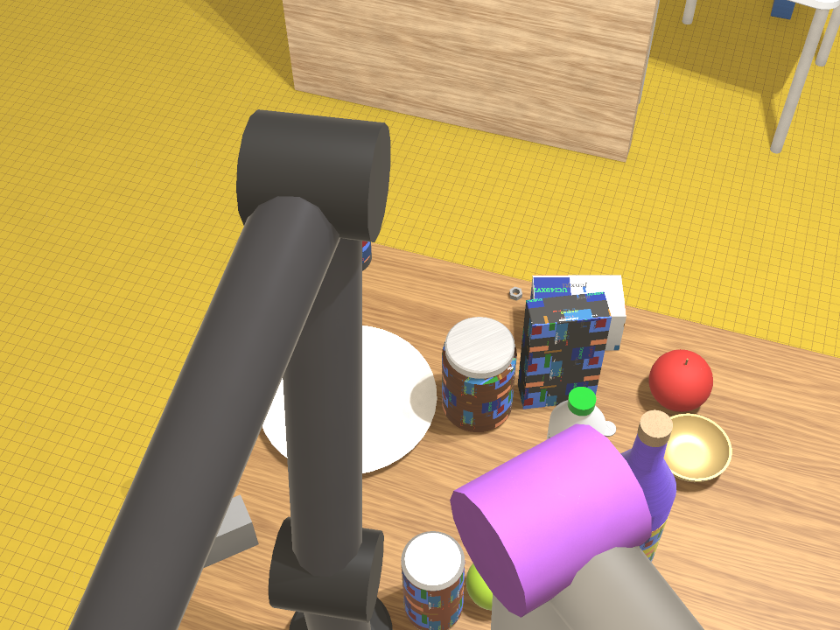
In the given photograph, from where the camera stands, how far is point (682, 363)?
131.6 centimetres

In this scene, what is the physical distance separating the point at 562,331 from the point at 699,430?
0.236m

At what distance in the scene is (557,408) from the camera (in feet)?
3.986

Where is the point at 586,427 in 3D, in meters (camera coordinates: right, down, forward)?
(0.108, 0.073, 0.698)

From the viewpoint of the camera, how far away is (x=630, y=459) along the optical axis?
1.045 m

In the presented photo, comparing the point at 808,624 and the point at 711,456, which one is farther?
the point at 711,456

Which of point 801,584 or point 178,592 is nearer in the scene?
point 178,592

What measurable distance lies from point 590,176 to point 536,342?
1495 mm

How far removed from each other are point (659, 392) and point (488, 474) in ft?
2.239

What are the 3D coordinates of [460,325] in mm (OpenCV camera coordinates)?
(48, 12, 1281)

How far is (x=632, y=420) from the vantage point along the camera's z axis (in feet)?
4.434

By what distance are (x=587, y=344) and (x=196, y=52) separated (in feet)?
6.725

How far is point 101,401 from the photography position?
90.05 inches

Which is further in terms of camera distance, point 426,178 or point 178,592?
point 426,178

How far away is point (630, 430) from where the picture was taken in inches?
52.88

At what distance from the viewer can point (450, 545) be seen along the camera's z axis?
1120 mm

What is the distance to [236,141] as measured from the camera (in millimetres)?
2766
